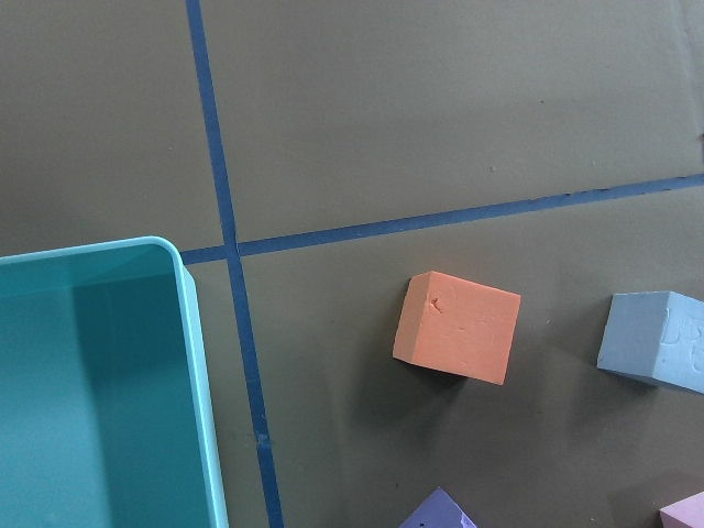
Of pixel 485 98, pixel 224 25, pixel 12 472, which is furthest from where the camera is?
pixel 485 98

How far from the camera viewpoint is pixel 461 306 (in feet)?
1.077

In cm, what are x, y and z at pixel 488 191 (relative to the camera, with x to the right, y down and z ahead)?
(10.7, -5.9, 40.0)

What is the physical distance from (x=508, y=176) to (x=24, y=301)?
14.20 inches

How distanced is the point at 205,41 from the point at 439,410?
1.060ft

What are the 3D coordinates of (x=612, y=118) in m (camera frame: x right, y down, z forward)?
(0.214, -0.123, 0.421)

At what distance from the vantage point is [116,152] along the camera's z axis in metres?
0.359

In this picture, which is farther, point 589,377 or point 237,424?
point 589,377

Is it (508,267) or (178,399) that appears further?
(508,267)

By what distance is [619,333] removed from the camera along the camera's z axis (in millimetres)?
389

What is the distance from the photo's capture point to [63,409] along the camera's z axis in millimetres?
340

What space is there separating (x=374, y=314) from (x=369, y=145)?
127 mm

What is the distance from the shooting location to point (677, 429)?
0.409 m

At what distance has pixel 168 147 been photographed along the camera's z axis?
1.198 feet

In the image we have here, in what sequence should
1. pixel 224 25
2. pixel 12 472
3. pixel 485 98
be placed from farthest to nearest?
1. pixel 485 98
2. pixel 224 25
3. pixel 12 472

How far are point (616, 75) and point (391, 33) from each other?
19.3 cm

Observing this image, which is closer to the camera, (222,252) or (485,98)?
(222,252)

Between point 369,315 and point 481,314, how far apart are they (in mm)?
86

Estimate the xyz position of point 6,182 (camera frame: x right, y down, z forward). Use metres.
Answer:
(-0.236, -0.058, 0.347)

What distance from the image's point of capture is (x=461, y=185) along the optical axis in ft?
1.303

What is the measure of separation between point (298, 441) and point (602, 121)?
349 mm

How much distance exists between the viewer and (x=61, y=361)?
1.122ft

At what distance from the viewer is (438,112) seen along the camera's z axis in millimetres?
399
